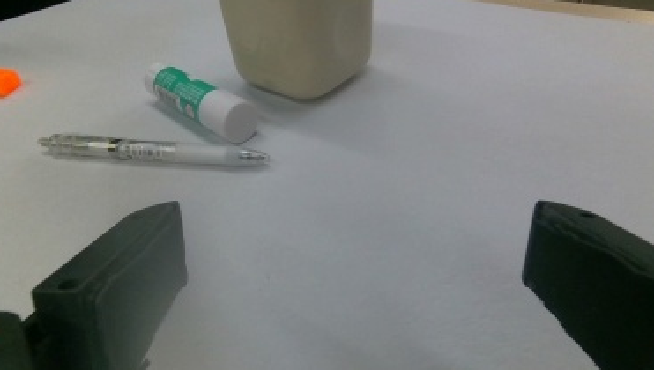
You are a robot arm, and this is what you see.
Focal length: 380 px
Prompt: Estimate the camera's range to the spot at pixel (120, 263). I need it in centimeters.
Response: 6.5 centimetres

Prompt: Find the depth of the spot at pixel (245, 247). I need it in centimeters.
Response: 16.9 centimetres

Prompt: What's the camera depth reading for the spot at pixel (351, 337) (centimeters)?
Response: 13.5 centimetres

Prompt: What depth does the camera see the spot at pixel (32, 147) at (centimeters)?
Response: 24.1 centimetres

